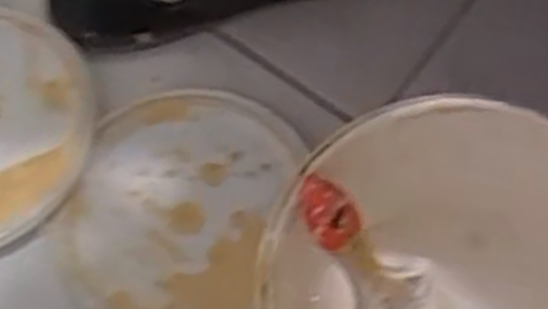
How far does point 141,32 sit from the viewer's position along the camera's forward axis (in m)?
0.631

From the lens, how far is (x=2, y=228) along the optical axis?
59.5 centimetres

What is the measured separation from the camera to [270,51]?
627 millimetres

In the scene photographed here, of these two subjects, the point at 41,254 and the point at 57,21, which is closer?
the point at 41,254

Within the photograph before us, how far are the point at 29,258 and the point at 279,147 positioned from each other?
0.562 feet

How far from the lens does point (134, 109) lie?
2.055 feet

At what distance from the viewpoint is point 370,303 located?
46.2 centimetres

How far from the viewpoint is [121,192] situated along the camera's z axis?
0.604 m

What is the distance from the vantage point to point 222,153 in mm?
618

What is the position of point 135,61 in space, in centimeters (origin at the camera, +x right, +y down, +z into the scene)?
(-9.2, -6.2, 63.8)

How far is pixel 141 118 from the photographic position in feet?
2.051

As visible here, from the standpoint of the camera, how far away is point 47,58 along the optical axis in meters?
0.648

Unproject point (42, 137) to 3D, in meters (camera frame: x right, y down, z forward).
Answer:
(-0.149, -0.010, 0.617)

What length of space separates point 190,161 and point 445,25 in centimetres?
20.4

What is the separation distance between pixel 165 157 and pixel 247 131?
56 millimetres

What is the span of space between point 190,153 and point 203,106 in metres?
0.034

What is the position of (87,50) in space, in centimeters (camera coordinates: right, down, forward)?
(-12.2, -6.8, 62.9)

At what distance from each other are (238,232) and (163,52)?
0.458ft

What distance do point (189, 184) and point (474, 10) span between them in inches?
9.27
